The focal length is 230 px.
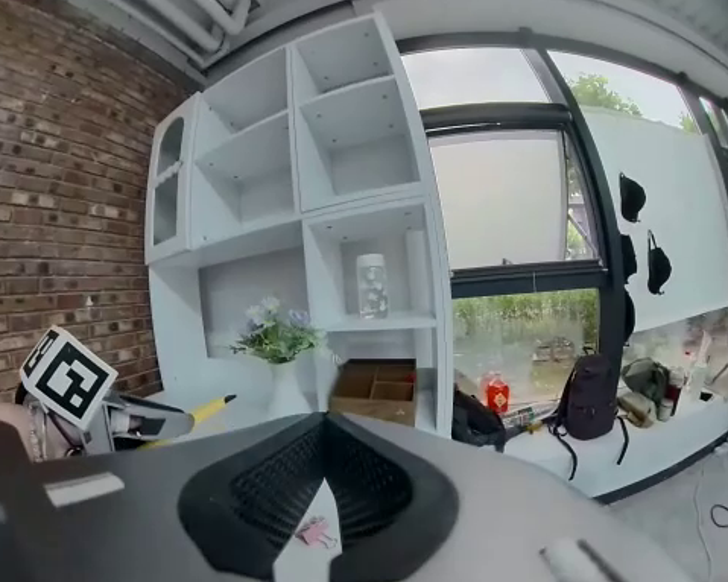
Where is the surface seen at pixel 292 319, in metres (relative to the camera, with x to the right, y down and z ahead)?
(-0.120, 0.049, 0.371)

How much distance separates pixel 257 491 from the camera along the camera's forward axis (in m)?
0.055

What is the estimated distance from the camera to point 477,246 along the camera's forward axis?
108.3 cm

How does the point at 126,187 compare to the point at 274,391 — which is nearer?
the point at 274,391

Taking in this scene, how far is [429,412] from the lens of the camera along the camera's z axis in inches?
20.29

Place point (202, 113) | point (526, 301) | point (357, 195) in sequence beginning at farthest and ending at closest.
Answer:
point (526, 301)
point (202, 113)
point (357, 195)

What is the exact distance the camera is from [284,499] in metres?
0.068

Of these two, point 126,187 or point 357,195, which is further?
point 126,187

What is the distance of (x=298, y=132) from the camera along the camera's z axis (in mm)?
501

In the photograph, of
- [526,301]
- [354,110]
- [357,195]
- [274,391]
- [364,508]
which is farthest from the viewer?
[526,301]

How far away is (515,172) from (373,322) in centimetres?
118.4

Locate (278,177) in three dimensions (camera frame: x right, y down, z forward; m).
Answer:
(-0.310, -0.436, 0.779)

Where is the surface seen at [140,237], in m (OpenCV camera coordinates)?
(-0.948, -0.246, 0.702)

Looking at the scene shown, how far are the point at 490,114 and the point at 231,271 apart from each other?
145.5 centimetres

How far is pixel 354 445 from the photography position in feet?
0.268

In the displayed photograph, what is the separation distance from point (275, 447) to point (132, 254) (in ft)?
3.658

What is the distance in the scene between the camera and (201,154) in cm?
58.2

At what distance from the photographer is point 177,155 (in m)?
0.597

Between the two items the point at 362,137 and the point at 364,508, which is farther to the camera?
the point at 362,137

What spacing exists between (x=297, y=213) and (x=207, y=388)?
2.454 feet

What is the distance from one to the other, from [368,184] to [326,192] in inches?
6.08

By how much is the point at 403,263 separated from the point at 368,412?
479 mm

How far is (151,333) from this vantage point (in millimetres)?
725
